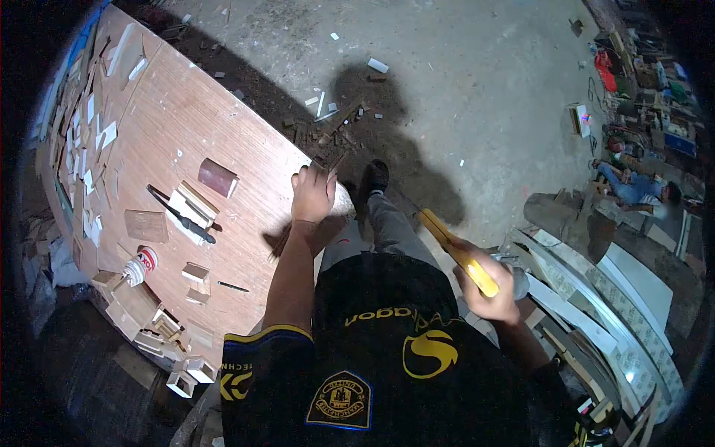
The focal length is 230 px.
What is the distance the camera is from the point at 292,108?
1063mm

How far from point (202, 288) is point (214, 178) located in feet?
1.204

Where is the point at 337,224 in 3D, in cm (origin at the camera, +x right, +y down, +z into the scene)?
(-8.0, -1.6, 56.2)

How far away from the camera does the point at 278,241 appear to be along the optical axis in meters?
0.555

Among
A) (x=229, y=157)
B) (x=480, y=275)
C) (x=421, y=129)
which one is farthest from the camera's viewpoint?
(x=421, y=129)

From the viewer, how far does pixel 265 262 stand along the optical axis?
567 mm

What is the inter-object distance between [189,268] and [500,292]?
0.768 meters

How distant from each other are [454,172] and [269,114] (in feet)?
3.815

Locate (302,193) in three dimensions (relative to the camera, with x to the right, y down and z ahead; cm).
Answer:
(-14.3, -8.1, 46.9)

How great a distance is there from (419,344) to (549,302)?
1.966 m

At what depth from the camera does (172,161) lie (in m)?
0.415

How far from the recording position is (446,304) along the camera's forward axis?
380mm

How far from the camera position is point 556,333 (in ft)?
4.430

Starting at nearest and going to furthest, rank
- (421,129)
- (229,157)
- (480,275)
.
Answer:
1. (480,275)
2. (229,157)
3. (421,129)

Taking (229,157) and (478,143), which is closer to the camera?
(229,157)

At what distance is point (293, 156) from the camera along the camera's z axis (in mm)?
477

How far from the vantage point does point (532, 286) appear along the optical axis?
1.650 meters

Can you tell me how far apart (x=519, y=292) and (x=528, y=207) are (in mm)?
722

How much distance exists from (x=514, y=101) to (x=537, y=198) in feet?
2.701

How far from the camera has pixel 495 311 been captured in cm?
26.0

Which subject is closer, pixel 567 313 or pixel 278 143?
pixel 278 143

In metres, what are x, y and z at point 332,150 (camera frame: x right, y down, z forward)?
(-0.201, -0.429, 1.161)
